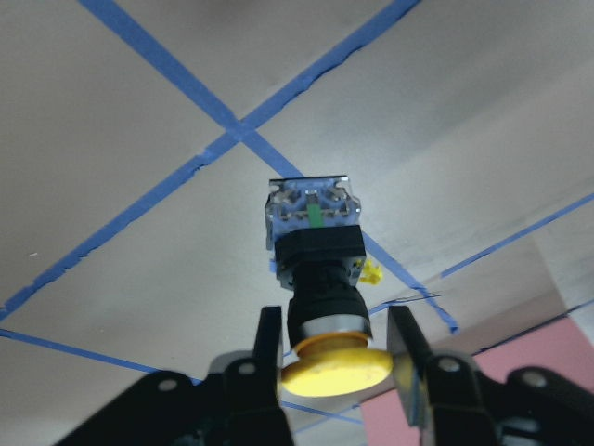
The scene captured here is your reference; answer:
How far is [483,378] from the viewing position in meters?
0.111

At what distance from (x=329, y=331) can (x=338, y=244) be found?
3.2cm

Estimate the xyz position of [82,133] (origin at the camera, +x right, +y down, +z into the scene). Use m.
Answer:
(-0.107, -0.042, 0.208)

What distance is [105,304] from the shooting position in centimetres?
31.1

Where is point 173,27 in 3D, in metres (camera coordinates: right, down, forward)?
(-0.055, -0.081, 0.181)

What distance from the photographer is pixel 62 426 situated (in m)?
0.454

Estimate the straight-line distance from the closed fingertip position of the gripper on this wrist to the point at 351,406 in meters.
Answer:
0.513

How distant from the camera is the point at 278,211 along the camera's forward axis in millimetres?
162

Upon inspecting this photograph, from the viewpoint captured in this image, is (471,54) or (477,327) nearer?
(471,54)

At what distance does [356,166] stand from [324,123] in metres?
0.041

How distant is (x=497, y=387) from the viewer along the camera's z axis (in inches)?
4.26

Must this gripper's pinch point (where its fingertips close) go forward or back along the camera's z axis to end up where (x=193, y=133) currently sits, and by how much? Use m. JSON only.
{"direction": "forward", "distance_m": 0.062}

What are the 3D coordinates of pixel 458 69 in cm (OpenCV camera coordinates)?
(8.1, -8.0, 22.7)

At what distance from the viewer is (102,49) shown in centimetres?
18.1

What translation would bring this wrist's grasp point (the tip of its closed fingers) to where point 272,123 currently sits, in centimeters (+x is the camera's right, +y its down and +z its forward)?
(-2.8, -9.0, 6.7)

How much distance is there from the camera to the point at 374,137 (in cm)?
24.9

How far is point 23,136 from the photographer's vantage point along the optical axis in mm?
202

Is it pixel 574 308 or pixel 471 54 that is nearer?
pixel 471 54

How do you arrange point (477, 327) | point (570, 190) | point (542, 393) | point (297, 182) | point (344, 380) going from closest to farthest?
point (542, 393) → point (344, 380) → point (297, 182) → point (570, 190) → point (477, 327)

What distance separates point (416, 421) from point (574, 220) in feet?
1.052

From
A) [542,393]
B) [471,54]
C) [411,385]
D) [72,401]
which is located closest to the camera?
[542,393]

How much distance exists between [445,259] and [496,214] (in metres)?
0.058

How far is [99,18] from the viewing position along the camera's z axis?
0.564ft

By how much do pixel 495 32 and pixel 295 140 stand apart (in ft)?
0.373

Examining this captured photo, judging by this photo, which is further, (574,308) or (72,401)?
(574,308)

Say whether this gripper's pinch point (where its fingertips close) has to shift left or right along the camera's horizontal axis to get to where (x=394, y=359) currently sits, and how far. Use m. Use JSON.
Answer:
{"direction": "right", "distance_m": 0.018}

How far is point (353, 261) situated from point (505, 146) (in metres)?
0.179
